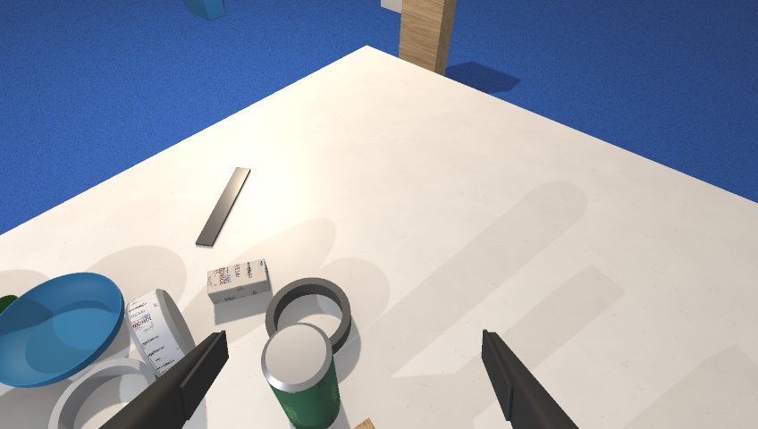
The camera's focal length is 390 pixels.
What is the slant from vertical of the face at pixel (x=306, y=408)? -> 0°
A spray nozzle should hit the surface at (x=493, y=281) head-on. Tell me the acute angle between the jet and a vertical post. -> 0°
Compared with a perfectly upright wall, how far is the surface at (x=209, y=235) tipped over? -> 89°
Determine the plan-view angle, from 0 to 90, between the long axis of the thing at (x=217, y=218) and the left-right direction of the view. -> 84°
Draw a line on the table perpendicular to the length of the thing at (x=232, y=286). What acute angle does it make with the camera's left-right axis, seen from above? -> 71°
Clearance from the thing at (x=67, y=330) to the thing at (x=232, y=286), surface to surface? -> 0.09m
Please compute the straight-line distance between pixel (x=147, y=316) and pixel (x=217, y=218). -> 0.21m
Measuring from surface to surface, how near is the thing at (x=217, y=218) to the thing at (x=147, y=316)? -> 0.10m
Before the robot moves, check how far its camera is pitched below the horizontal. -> 48°
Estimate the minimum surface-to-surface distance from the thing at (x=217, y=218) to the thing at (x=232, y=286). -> 0.06m
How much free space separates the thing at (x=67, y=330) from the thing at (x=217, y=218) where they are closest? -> 0.10m
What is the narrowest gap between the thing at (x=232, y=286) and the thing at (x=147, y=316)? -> 0.03m
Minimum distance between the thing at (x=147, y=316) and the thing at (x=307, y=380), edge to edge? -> 0.10m
